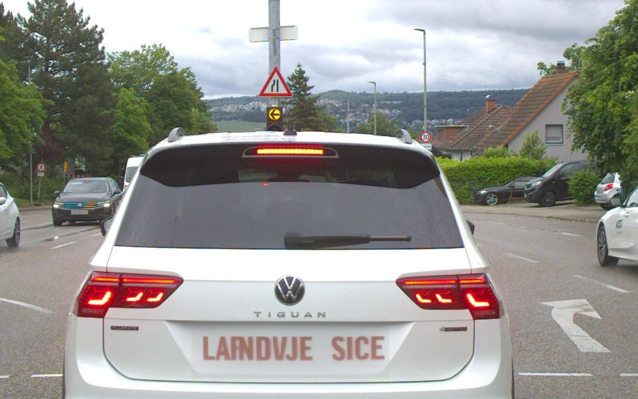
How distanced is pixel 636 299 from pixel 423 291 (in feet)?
41.5

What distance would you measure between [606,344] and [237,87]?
76.6 feet

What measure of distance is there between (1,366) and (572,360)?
449 centimetres

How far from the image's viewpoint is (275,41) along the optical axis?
35.5m

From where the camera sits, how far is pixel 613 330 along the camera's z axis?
45.8 feet

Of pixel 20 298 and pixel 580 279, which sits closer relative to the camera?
pixel 20 298

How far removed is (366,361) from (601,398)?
16.0 feet

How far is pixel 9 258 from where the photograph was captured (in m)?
26.3

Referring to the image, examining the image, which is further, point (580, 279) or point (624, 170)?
point (624, 170)

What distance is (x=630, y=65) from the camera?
47953mm

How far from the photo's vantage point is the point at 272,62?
35.5 meters

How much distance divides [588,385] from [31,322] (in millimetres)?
6510

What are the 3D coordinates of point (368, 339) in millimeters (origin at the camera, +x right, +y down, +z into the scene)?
(180, 508, 5412)

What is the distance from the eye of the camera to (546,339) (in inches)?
522

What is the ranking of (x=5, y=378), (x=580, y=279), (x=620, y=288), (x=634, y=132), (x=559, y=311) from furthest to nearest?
1. (x=634, y=132)
2. (x=580, y=279)
3. (x=620, y=288)
4. (x=559, y=311)
5. (x=5, y=378)

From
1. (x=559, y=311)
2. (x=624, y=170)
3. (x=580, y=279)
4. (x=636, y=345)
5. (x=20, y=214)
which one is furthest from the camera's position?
(x=624, y=170)

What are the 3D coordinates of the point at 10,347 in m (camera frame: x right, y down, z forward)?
(-2.65, 1.26, 12.75)

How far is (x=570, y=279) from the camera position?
20.5 m

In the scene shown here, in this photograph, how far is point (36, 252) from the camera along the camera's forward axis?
28.1 m

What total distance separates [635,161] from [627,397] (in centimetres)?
3908

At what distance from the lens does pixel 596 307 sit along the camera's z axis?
16.4 metres

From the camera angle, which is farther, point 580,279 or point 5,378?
point 580,279

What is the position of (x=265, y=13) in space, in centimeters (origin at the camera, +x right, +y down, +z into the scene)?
(-127, -441, 3527)
